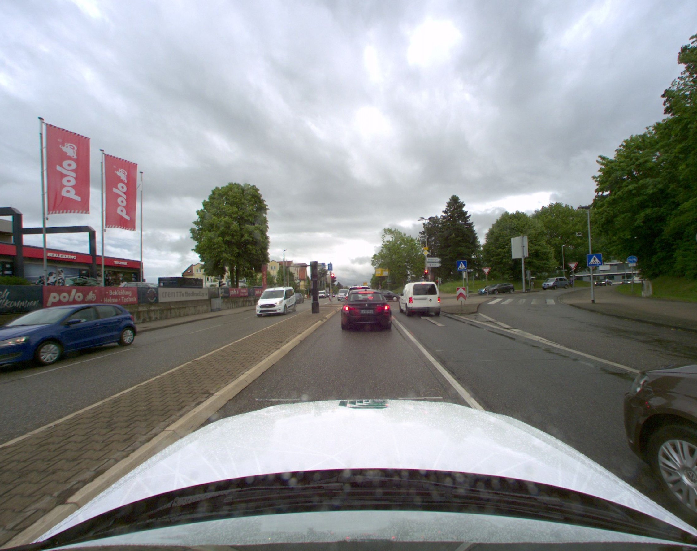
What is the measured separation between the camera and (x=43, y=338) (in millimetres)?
7687

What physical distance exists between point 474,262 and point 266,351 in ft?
208

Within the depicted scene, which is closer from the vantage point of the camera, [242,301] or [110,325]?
[110,325]

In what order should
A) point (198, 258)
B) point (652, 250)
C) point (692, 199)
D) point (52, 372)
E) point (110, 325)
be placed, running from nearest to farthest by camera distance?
point (52, 372) → point (110, 325) → point (692, 199) → point (652, 250) → point (198, 258)

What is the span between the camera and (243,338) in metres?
9.92

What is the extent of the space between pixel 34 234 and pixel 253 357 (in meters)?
42.9

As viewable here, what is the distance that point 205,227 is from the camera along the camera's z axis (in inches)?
1688

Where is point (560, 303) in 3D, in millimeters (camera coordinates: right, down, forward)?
(14727, 1949, 20198)

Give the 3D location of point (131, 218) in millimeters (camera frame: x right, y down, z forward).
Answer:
(-11887, -3099, 17140)

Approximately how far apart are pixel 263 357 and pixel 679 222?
93.7 ft

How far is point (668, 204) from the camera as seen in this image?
21771mm

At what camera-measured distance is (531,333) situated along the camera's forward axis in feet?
30.0

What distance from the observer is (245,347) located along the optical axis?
24.5ft

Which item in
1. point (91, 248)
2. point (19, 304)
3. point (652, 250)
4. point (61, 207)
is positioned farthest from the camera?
point (91, 248)

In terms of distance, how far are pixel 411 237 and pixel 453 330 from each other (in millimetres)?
52010

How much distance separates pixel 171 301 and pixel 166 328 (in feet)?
18.8

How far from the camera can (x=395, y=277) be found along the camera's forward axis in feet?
229

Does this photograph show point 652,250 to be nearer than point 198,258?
Yes

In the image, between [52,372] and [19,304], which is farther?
[19,304]

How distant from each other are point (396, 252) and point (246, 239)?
31990mm

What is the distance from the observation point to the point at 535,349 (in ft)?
22.8

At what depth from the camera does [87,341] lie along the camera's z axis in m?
8.54

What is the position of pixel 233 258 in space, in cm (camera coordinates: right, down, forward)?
(-1548, -216, 4153)
